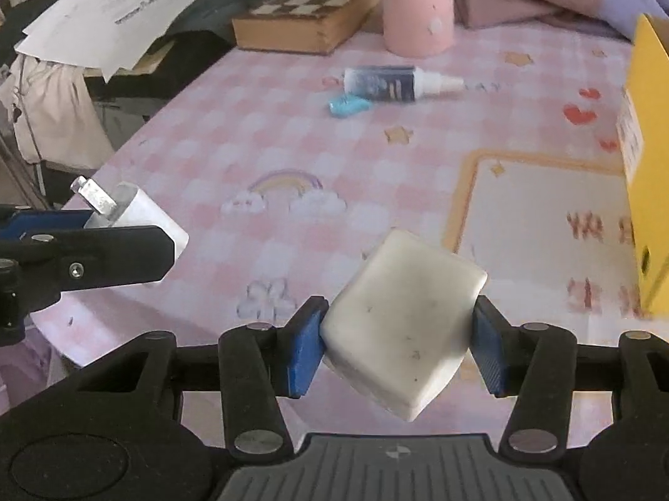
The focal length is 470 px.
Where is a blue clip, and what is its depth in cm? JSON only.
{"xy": [348, 106], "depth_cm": 44.9}
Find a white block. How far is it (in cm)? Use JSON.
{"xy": [404, 323], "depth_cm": 13.1}
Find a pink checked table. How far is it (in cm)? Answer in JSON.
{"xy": [260, 141], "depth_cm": 43.3}
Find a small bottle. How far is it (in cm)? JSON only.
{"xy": [404, 83], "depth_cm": 44.4}
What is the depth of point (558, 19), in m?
0.588
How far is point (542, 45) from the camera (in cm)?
54.5
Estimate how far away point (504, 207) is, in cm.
34.4
